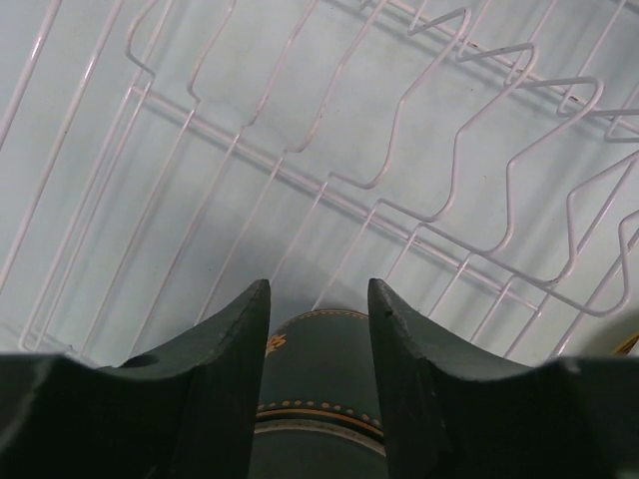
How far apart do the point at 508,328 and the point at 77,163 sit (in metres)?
0.299

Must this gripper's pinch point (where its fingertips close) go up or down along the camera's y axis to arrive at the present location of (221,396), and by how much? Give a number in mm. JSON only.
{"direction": "down", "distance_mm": 18}

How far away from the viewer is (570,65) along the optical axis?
8.65 inches

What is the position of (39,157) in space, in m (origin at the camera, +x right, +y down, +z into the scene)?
(-0.192, -0.058, 0.261)

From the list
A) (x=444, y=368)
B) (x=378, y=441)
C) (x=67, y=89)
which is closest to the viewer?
(x=444, y=368)

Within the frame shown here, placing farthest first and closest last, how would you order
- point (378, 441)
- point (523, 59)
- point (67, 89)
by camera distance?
point (67, 89) > point (523, 59) > point (378, 441)

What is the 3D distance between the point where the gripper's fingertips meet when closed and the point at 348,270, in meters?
0.099

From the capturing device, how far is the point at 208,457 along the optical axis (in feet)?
0.267

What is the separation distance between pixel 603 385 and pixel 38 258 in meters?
0.324

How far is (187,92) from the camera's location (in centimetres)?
24.6

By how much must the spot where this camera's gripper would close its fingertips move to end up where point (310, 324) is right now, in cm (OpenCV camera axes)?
(-0.5, 2.9, 7.3)

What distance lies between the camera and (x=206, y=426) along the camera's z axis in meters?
0.079

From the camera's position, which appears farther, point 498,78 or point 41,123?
point 41,123

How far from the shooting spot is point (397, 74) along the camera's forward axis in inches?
9.09

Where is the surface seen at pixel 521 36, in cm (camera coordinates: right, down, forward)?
(11.4, -11.8, 22.1)

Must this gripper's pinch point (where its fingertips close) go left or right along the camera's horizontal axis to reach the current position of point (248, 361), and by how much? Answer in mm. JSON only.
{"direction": "left", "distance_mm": 21}

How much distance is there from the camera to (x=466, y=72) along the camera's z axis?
22.6cm

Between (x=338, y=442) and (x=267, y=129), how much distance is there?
0.183 meters

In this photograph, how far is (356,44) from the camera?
0.754 feet

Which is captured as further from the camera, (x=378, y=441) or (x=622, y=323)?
(x=622, y=323)

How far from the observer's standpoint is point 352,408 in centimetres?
13.4

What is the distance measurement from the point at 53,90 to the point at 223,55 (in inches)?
4.64

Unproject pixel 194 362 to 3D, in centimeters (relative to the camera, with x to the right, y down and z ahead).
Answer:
(-2.5, 2.3, 7.5)

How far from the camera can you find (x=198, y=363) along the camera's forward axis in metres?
0.074

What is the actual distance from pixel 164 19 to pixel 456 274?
241 millimetres

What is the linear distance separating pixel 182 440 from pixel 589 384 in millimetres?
63
